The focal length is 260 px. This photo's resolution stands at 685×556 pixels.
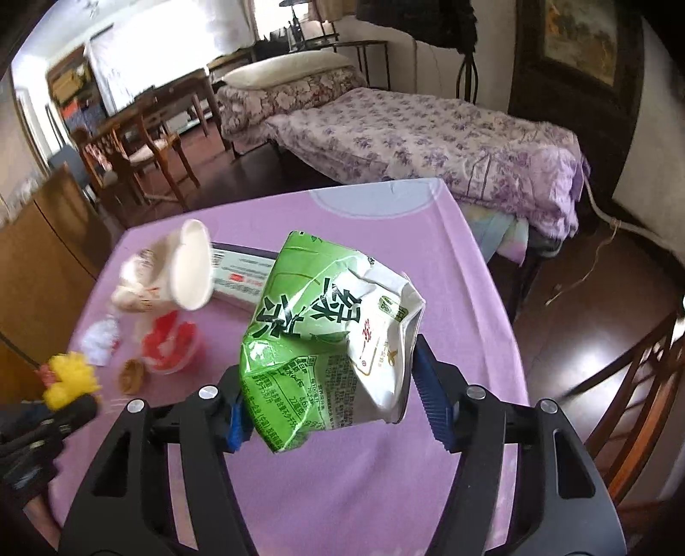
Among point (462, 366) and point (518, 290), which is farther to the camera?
point (518, 290)

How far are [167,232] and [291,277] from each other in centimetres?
29.5

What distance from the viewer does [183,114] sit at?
2.30 m

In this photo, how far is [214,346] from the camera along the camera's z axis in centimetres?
18.0

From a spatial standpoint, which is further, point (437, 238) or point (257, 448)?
point (437, 238)

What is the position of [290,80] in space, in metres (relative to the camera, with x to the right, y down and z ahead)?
(-0.272, -0.982, 1.053)

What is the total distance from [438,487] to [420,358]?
0.09 metres

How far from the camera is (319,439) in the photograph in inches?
5.24

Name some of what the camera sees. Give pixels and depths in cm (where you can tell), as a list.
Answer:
- purple-clothed table (342, 491): 11.1 cm
- wooden floor (600, 342)

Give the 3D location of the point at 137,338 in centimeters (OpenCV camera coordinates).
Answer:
(-17.8, 5.5, 17.1)

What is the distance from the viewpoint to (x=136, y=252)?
282mm

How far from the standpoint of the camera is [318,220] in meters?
0.26

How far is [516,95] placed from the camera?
2.419 ft

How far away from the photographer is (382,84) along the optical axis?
1.46 metres

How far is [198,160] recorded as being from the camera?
5.767 feet

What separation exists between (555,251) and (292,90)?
4.220 ft

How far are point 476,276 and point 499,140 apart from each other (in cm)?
77.1

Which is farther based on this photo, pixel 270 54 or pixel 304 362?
pixel 270 54
